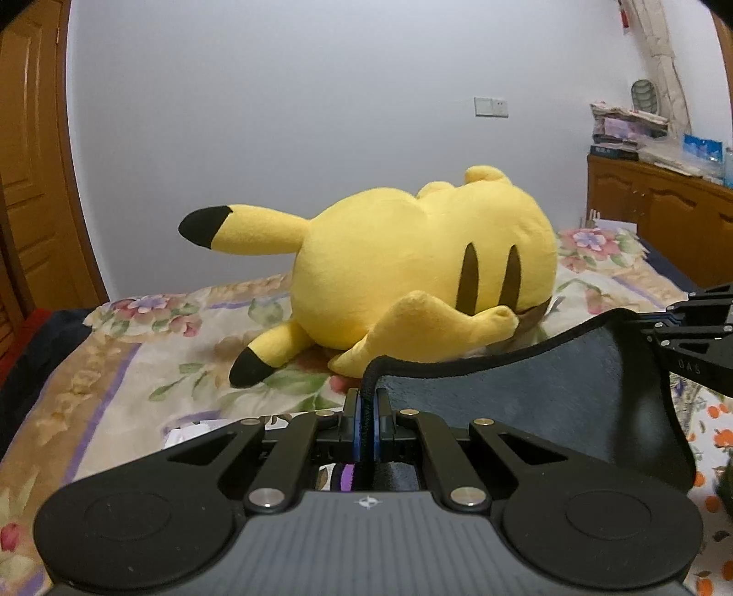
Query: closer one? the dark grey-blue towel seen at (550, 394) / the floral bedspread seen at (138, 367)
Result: dark grey-blue towel
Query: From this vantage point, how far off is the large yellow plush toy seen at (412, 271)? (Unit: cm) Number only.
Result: 38.9
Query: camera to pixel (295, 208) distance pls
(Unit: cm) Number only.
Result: 136.7
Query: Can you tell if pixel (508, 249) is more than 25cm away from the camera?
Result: yes
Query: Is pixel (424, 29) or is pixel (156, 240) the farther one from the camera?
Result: pixel (156, 240)
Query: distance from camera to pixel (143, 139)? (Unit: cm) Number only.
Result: 109.1
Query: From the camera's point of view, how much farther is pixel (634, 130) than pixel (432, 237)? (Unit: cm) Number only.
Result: 63.3
